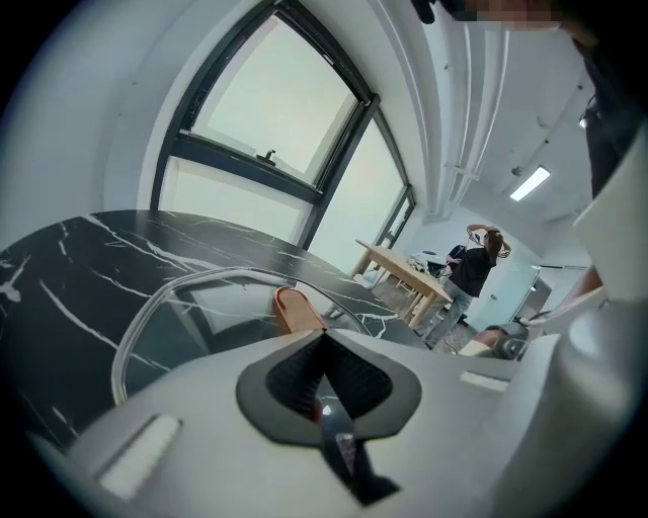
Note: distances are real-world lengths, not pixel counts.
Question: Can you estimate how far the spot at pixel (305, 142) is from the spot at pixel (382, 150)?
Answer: 91.9 cm

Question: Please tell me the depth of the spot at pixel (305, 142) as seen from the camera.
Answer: 78.5 cm

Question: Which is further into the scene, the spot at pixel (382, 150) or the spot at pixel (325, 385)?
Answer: The spot at pixel (382, 150)

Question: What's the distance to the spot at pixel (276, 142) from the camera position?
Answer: 68.4 cm

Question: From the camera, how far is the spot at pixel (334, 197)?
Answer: 120.4 cm

